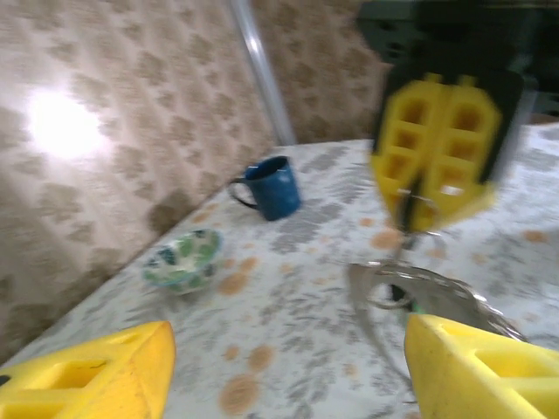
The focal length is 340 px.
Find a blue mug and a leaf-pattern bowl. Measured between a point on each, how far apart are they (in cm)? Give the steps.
Blue mug: pixel (271, 182), depth ≈ 55.3 cm
Leaf-pattern bowl: pixel (183, 265), depth ≈ 53.5 cm
Difference in the image plane ≈ 19.0 cm
Depth difference = 55.3 - 53.5 = 1.8 cm
Distance = √(difference in the image plane² + depth difference²) = √(19.0² + 1.8²) = 19.1 cm
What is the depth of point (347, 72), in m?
0.770
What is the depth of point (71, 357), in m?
0.072
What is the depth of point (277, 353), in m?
0.356
